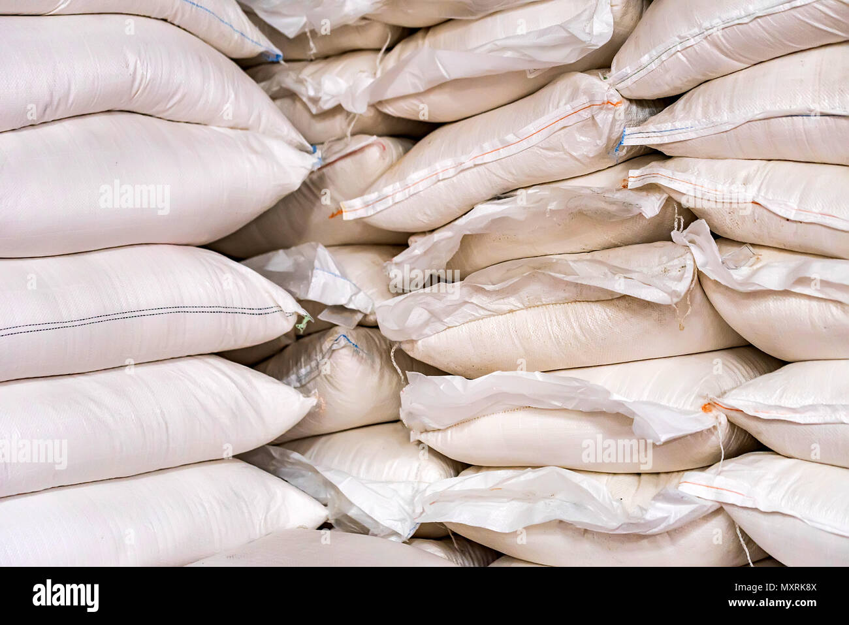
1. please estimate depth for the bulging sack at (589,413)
around 1.67 meters
